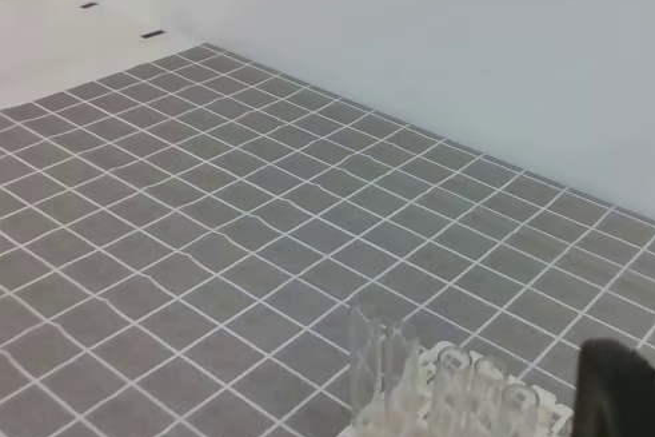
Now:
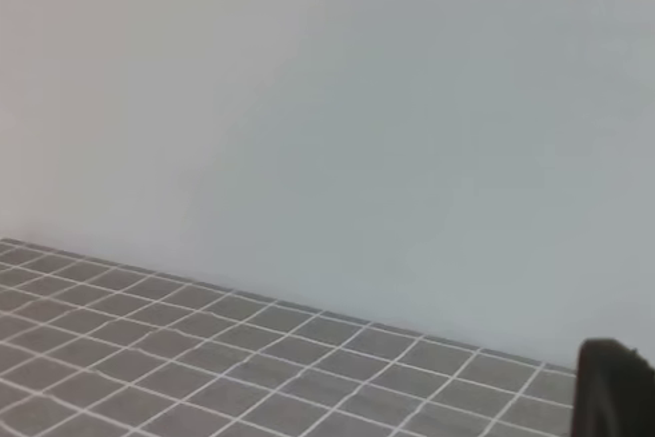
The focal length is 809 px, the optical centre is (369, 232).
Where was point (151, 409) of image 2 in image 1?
[364, 223]
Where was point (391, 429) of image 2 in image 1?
[545, 265]
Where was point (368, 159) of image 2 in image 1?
[550, 39]
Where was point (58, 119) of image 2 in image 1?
out of view
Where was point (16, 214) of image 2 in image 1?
[218, 24]
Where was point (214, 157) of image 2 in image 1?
[409, 11]
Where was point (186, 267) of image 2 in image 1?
[367, 97]
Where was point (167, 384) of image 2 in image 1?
[372, 203]
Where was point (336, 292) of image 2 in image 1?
[497, 141]
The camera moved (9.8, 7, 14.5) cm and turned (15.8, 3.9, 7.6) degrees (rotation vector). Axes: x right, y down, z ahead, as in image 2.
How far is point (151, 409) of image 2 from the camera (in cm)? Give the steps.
Match in image 1: (364, 223)
Lens distortion: small
With the camera's turn undone = (364, 223) rotated by (-15.8, -3.9, -7.6) degrees = (322, 455)
Parallax in x = 322 - 151 = 171 px
Pixels from centre = 322 - 369 = -47 px
Depth = (focal length × move right - pixels from centre × move ahead) / parallax = (809 × 9.8 - (-47) × 14.5) / 171 = (7928.2 - (-681.5)) / 171 = 8609.7 / 171 = 50.3 cm
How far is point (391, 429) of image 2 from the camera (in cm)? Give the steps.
Match in image 1: (545, 265)
Lens distortion: small
With the camera's turn undone = (545, 265) rotated by (-15.8, -3.9, -7.6) degrees = (513, 473)
Parallax in x = 513 - 391 = 122 px
Pixels from centre = 513 - 369 = 144 px
Depth = (focal length × move right - pixels from centre × move ahead) / parallax = (809 × 9.8 - 144 × 14.5) / 122 = (7928.2 - 2088) / 122 = 5840.2 / 122 = 47.9 cm
